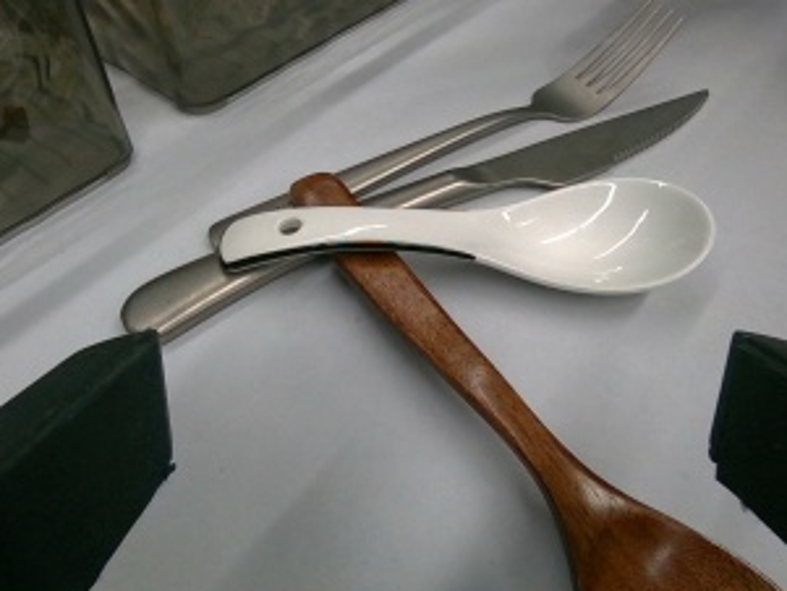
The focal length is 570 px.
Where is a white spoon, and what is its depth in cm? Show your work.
Location: (610, 236)
Opposite edges: (223, 235), (712, 235)
Apparent span = 712 - 223 = 489 px
Actual span ≈ 13.2 cm
Distance from the camera = focal length * actual span / apparent span = 570 * 13.2 / 489 = 15.4 cm
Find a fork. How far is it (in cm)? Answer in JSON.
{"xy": [600, 77], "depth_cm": 22.7}
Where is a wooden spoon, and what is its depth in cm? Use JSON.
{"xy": [657, 579], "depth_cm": 10.5}
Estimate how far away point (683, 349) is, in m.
0.156
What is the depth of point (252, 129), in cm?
20.0
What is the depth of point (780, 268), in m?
0.176
